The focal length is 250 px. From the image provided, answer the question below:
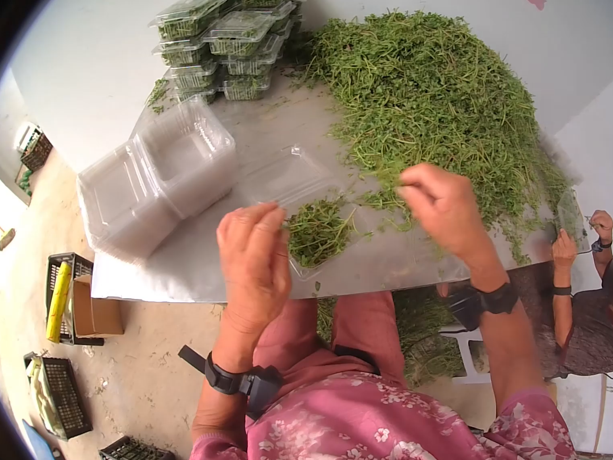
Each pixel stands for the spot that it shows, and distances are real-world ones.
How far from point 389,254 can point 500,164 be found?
37.3 cm

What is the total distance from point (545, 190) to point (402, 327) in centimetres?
85.1

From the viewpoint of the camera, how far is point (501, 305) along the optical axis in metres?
0.215

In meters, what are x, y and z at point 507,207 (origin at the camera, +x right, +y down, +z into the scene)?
(0.482, -0.063, 0.456)

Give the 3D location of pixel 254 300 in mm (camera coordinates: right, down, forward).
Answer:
(-52, 68, 233)

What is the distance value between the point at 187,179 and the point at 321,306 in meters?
0.940

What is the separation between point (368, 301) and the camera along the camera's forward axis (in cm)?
50.4

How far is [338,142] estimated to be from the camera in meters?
0.472

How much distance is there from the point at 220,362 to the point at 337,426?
0.508ft

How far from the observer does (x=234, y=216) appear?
25.8 centimetres

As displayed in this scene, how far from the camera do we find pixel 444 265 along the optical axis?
0.380m

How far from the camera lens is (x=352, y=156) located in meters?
0.460

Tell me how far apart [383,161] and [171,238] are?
0.396 metres

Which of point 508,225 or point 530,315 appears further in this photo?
point 530,315

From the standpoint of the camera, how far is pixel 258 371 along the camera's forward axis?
0.265m

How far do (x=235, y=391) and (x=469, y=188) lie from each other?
362 millimetres

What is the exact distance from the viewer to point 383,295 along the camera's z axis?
0.502 meters

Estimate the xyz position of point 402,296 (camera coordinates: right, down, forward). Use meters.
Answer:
(0.424, 0.298, 1.025)

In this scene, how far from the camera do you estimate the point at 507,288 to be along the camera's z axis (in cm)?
21.5
